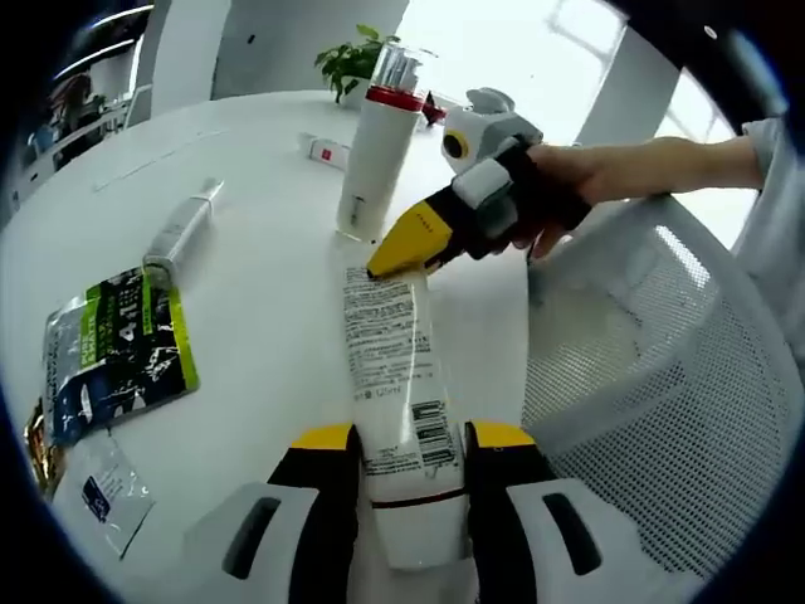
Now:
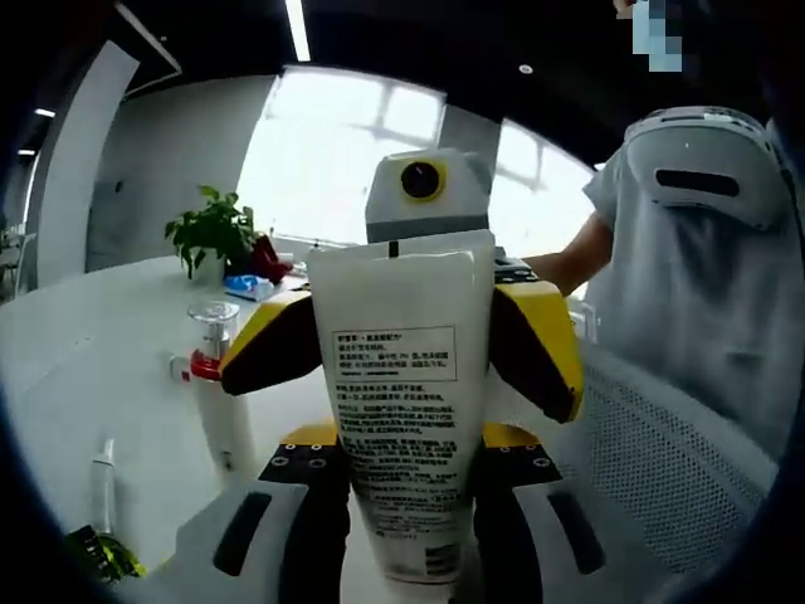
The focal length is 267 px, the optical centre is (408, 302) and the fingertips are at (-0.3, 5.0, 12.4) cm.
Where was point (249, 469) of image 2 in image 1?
[372, 233]
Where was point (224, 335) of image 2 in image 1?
[415, 70]
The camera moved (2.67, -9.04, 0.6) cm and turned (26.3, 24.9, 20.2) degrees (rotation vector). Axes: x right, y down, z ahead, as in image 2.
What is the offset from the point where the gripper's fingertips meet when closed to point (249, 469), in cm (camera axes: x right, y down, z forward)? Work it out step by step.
Match in image 1: (372, 233)
Lens distortion: too large to triangulate
Depth ~ 18.3 cm
Right of the camera ~ -15.1 cm
Down from the camera ~ 16.0 cm
Offset = (right, down, depth) - fingertips = (-15.1, 16.0, 18.3) - (-0.3, 5.0, 12.4) = (-14.8, 11.0, 5.9) cm
Between the fingers? no
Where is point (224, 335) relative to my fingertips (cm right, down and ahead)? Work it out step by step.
Match in image 1: (415, 70)
Lens distortion: too large to triangulate
Depth ~ 15.4 cm
Right of the camera ~ -12.9 cm
Down from the camera ~ 2.3 cm
Offset = (right, down, depth) - fingertips = (-12.9, 2.3, 15.4) - (-0.3, 5.0, 12.4) = (-12.6, -2.7, 3.0) cm
Between the fingers? no
